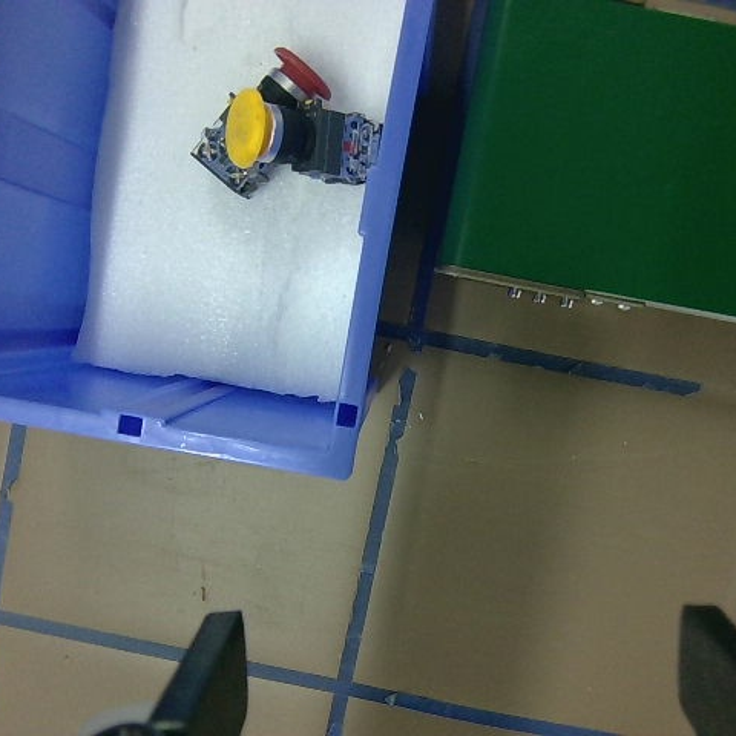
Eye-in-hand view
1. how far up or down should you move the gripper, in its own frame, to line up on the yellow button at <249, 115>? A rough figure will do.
Up 16 cm.
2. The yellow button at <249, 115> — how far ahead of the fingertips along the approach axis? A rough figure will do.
21 cm.
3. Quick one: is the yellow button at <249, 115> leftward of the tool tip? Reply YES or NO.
YES.
